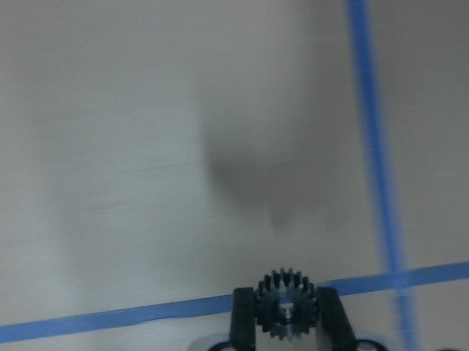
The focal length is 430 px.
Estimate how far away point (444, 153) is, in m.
0.23
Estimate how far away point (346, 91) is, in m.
0.22
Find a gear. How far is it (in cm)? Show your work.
Pixel: (284, 295)
Edges: (284, 271), (288, 338)
Size in pixels = sqrt((288 - 284)^2 + (338 - 271)^2) = 67 px
Real size ≈ 2.2 cm
Distance from the camera = focal length * real size / size in pixels = 430 * 2.2 / 67 = 14.1 cm
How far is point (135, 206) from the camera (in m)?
0.23
